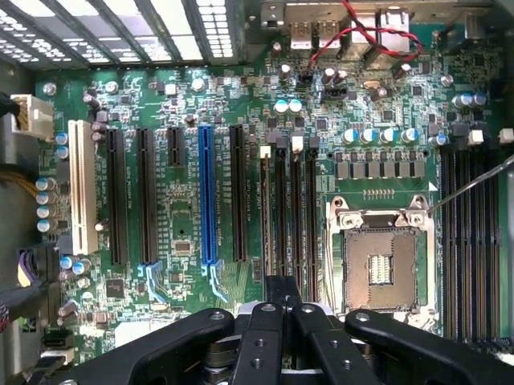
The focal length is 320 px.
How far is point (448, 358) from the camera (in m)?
0.080
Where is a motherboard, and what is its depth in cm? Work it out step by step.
Location: (193, 184)
Opposite edges: (39, 208), (446, 178)
Size in the image = √((446 - 39)² + (208 - 178)²) = 408 px
True size ≈ 27.5 cm
Distance = focal length · true size / size in the image = 320 · 27.5 / 408 = 21.6 cm
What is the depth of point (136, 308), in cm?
21.7
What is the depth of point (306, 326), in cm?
10.1
